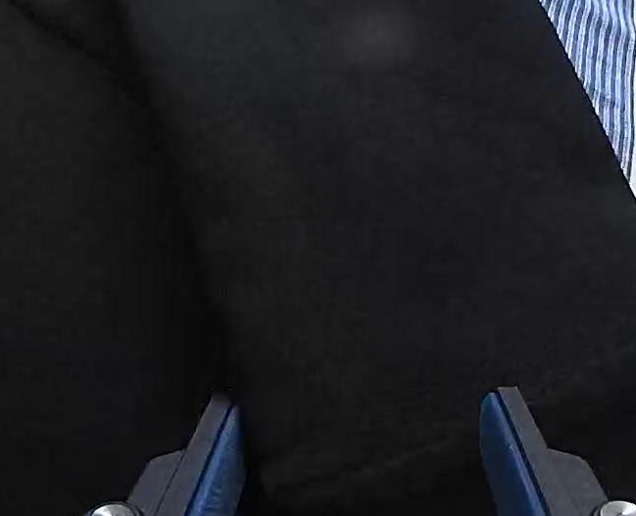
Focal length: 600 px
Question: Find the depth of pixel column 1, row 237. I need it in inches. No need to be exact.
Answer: Roughly 5 inches

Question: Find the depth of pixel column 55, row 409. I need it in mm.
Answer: Roughly 110 millimeters

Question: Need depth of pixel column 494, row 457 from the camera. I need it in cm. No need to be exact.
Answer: Roughly 10 centimeters

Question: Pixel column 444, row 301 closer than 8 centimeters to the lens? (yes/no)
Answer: No

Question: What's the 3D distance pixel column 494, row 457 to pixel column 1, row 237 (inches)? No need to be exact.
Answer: Roughly 4 inches

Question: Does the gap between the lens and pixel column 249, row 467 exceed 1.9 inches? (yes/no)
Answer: Yes

